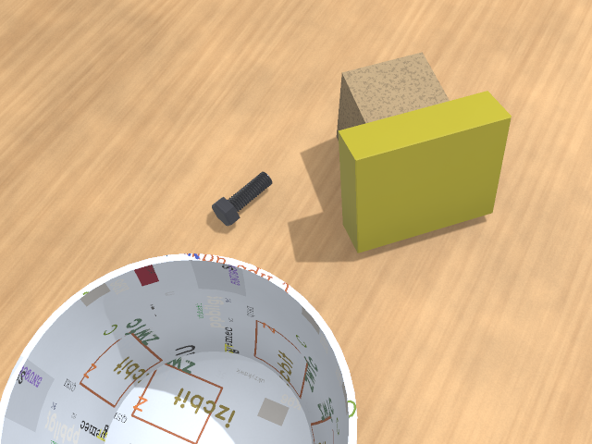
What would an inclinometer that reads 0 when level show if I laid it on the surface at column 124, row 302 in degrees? 87
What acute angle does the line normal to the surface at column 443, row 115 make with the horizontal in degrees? 74
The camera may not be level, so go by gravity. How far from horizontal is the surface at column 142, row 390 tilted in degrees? 0
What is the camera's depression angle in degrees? 62
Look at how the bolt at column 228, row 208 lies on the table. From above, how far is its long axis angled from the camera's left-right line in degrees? 45
